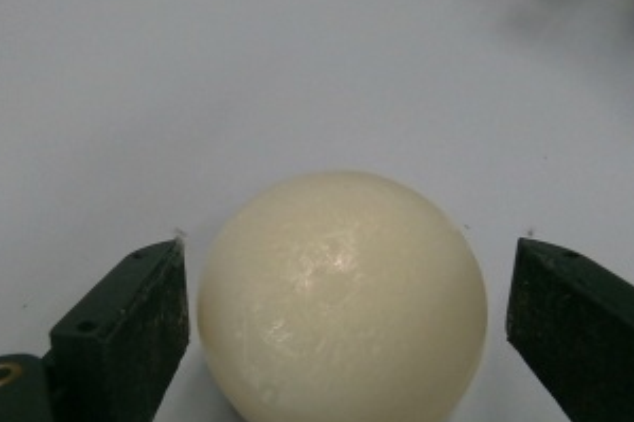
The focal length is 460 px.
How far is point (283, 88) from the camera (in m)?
0.173
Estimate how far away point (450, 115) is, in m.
0.172
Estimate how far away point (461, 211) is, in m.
0.152
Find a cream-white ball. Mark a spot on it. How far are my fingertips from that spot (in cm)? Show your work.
Where the fingertips would meet: at (340, 272), depth ≈ 11.4 cm
Cream-white ball: at (342, 293), depth ≈ 9.6 cm
Forward = object depth - fingertip depth = 9.6 - 11.4 = -1.8 cm
Right of the fingertips ≈ -0.1 cm
Down from the fingertips ≈ 0.3 cm
Distance = sqrt(forward^2 + right^2 + down^2) = sqrt((-1.8)^2 + (-0.1)^2 + 0.3^2) = 1.8 cm
